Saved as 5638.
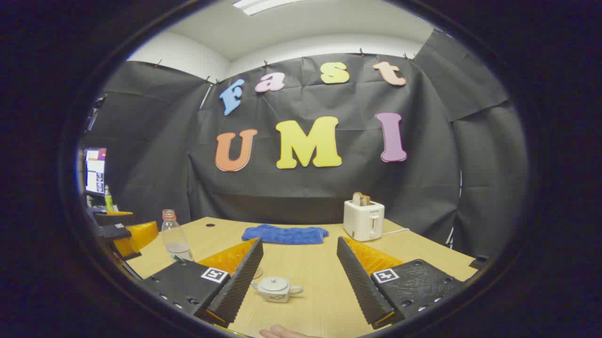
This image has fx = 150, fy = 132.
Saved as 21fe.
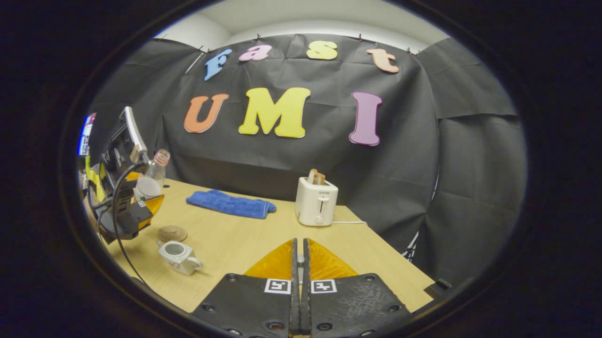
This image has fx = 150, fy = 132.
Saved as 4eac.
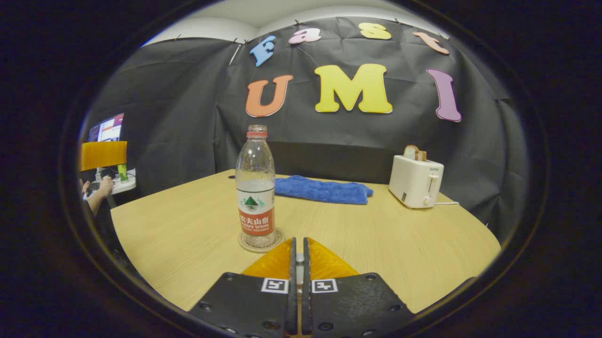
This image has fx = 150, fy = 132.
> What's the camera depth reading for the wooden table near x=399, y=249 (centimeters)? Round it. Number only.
22
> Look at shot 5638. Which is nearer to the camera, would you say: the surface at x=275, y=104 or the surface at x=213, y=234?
surface at x=213, y=234
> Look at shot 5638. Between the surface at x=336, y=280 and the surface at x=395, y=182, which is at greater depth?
surface at x=395, y=182
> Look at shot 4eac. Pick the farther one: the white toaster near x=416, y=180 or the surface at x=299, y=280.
white toaster near x=416, y=180
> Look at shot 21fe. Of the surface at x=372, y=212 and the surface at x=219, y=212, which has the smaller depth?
surface at x=219, y=212
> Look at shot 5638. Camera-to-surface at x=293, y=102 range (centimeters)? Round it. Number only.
85
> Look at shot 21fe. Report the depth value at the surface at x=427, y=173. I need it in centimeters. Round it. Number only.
53
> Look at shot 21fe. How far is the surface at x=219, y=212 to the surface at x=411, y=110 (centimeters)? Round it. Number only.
101
